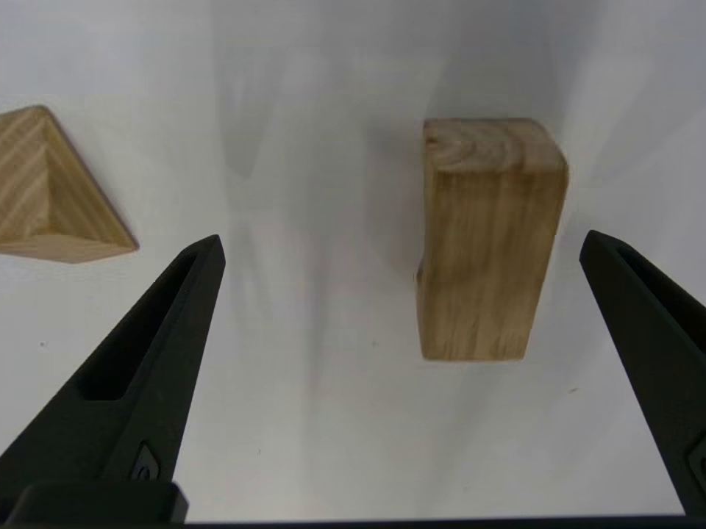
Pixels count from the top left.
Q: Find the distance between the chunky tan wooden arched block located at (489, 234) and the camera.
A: 4.2in
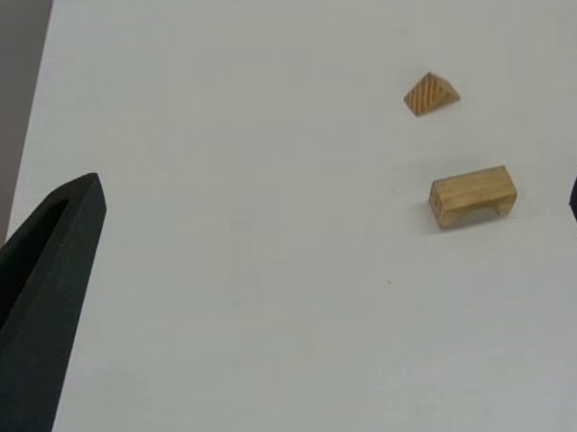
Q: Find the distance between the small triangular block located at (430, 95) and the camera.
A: 22.0in
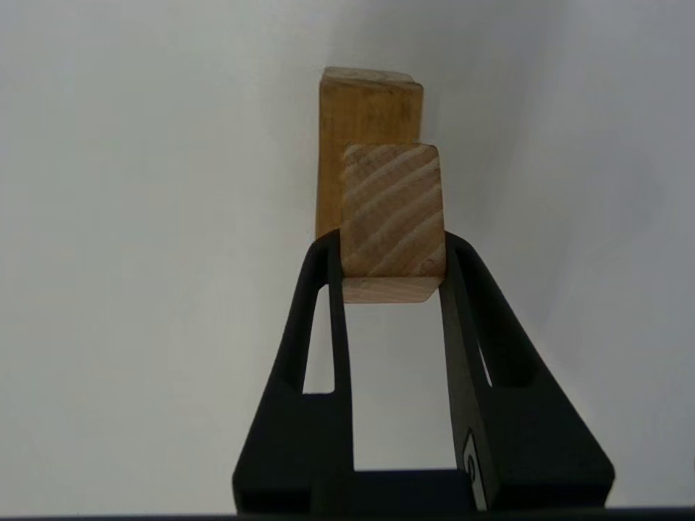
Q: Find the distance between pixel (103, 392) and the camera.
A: 9.9in
